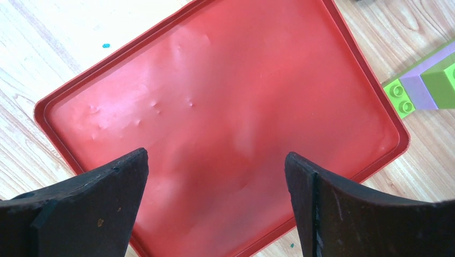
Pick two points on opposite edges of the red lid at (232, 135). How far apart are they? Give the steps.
True size ~ 20.4 cm
Edges: (160, 23), (292, 227)
Apparent size = sqrt((292 - 160)**2 + (227 - 23)**2) = 243 px
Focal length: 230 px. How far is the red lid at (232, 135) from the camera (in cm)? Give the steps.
Distance from the camera = focal length * true size / apparent size = 230 * 20.4 / 243 = 19.3 cm
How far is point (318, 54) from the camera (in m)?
0.20
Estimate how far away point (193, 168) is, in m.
0.20
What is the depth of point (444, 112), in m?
0.21
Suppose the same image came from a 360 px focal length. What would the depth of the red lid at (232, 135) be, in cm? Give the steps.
Distance from the camera = focal length * true size / apparent size = 360 * 20.4 / 243 = 30.2 cm
